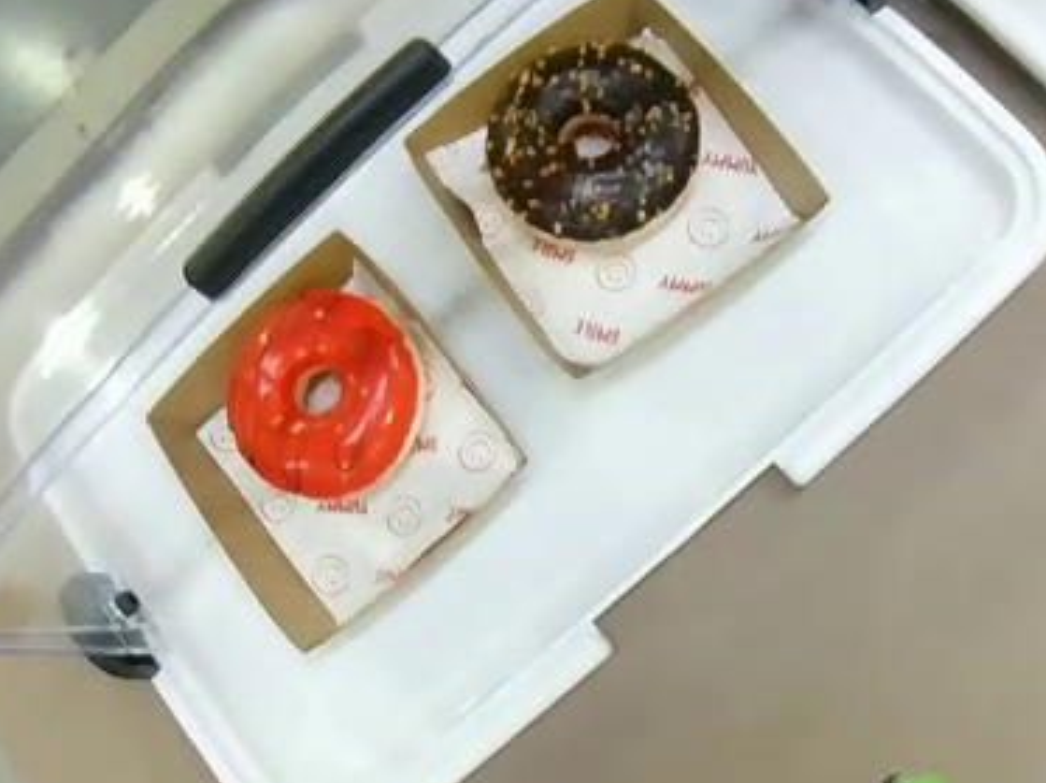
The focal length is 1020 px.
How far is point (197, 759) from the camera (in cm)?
48.1
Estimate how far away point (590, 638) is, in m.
0.41
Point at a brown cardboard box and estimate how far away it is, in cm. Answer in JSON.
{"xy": [626, 7], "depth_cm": 41.9}
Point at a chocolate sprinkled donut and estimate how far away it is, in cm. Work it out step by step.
Pixel: (595, 136)
Edge pixels: (486, 143), (699, 143)
Apparent span = 699 − 486 = 213 px
Real span ≈ 9.2 cm
Distance from the camera = focal length × real span / apparent span = 1020 × 9.2 / 213 = 44.1 cm
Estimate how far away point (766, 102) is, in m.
0.41
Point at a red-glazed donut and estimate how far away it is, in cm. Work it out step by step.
Pixel: (332, 343)
Edge pixels: (294, 493), (358, 299)
Apparent span = √((358 − 294)² + (493 − 299)²) = 204 px
Real span ≈ 8.9 cm
Distance from the camera = focal length × real span / apparent span = 1020 × 8.9 / 204 = 44.5 cm
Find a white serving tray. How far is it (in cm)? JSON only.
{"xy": [332, 745], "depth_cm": 45.3}
